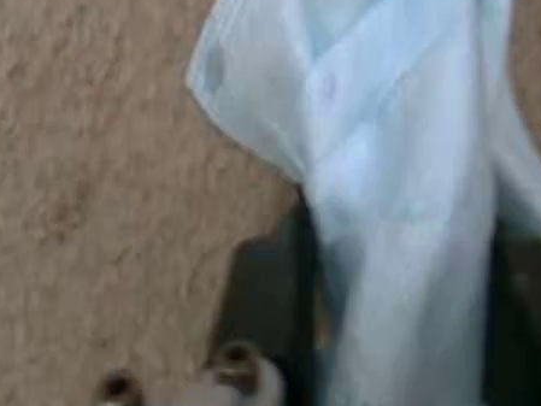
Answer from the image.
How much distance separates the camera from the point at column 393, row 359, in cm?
9.8 centimetres
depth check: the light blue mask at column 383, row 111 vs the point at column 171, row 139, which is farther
the point at column 171, row 139
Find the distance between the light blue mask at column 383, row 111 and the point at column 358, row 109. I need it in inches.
0.2 inches
